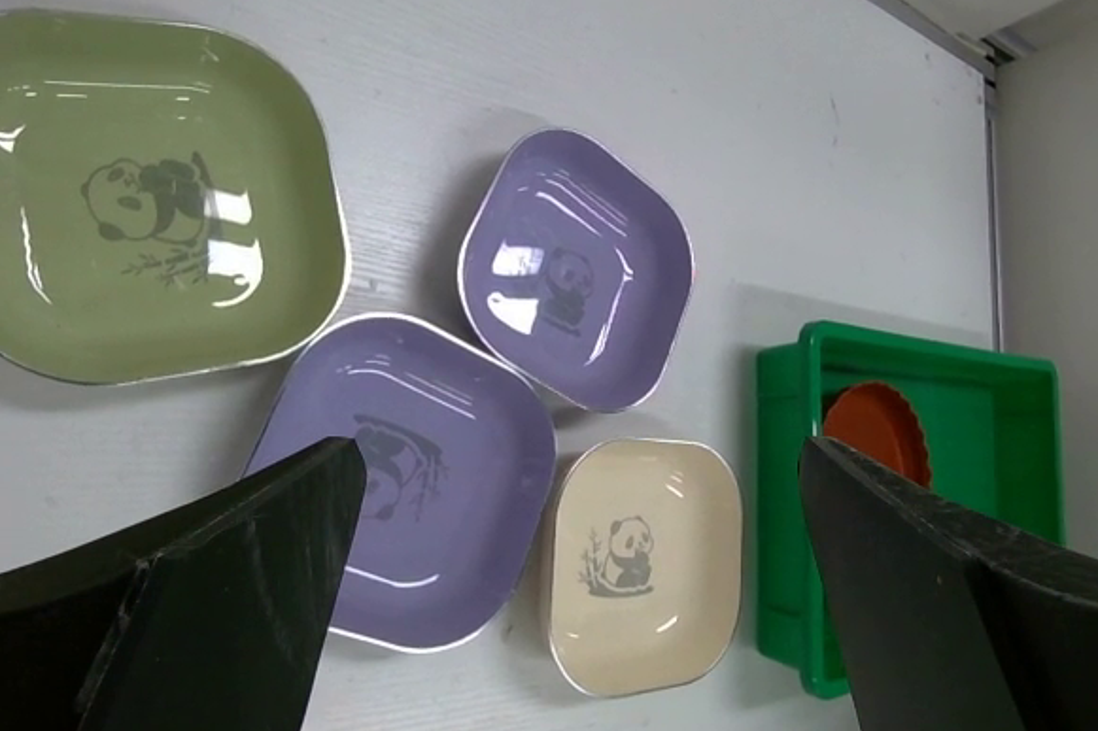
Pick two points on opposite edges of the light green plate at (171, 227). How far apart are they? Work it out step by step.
Actual size ≈ 14.5 cm
Opposite edges: (171, 25), (171, 374)
Size in pixels = 374 - 25 = 349 px
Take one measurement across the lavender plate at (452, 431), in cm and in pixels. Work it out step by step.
Actual size ≈ 14.4 cm
Opposite edges: (335, 631), (461, 342)
Size in pixels = sqrt((461 - 335)^2 + (631 - 342)^2) = 315 px
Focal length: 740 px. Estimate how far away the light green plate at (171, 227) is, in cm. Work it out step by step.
Distance = focal length * actual size / size in pixels = 740 * 14.5 / 349 = 30.7 cm
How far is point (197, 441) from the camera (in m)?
0.322
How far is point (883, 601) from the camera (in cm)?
10.8
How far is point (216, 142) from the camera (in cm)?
33.3
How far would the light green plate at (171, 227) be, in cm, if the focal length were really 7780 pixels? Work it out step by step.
Distance = focal length * actual size / size in pixels = 7780 * 14.5 / 349 = 323.2 cm
